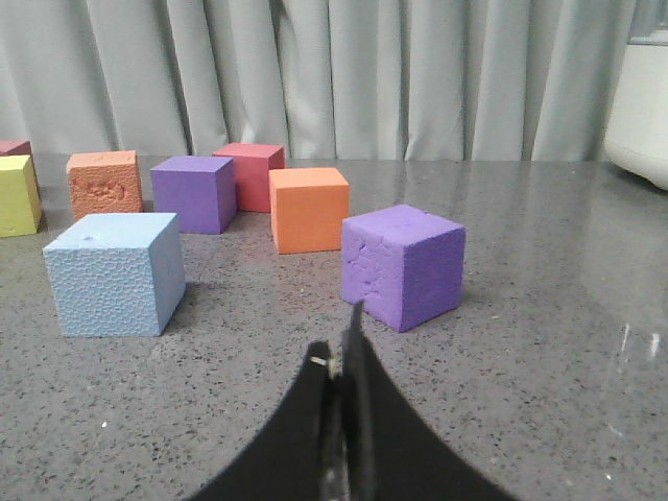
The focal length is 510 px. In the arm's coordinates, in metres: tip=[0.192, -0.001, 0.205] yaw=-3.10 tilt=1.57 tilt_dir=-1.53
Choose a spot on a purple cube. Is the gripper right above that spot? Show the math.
Purple cube: at (404, 264)
Where the gripper would land: below the picture
Offset right in the picture ≈ 0.038 m
Offset up in the picture ≈ 0.181 m
Picture right, in the arm's axes = (cos(yaw), sin(yaw)) = (cos(-3.10), sin(-3.10)) = (-0.999, -0.042)
Picture up, in the arm's axes = (-sin(yaw), cos(yaw)) = (0.042, -0.999)
Move = offset right × picture right + offset up × picture up = 0.038 × (-0.999, -0.042) + 0.181 × (0.042, -0.999) = (-0.030, -0.182) m
New position = tip + move = (0.192, -0.001) + (-0.030, -0.182) = (0.162, -0.183) m
Distance to move = √((-0.030)² + (-0.182)²) = 0.184 m
Lined up (within 0.02 m)? 0.184 ≥ 0.02, so no
